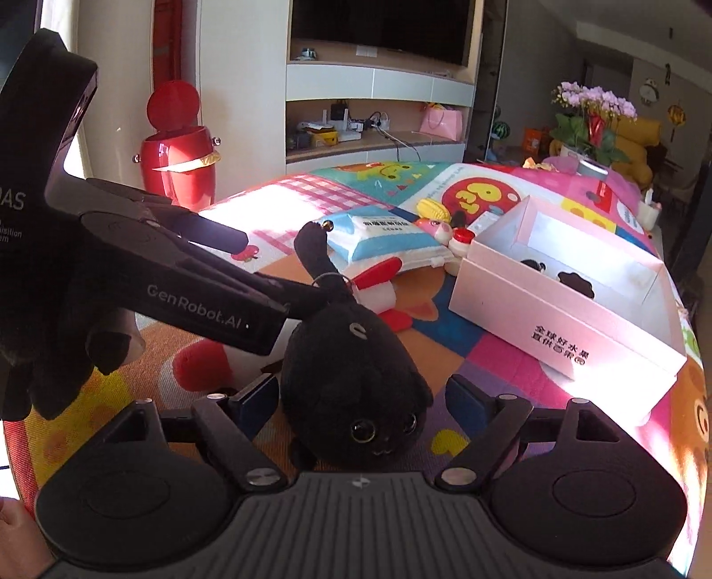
point (555, 395) depth (from camera) - 208 mm
point (222, 413) depth (from camera) - 79 mm
point (244, 440) z distance from camera - 68 mm
range to point (536, 140) - 3618 mm
point (237, 418) depth estimate - 90 mm
point (274, 65) z-depth - 1219 mm
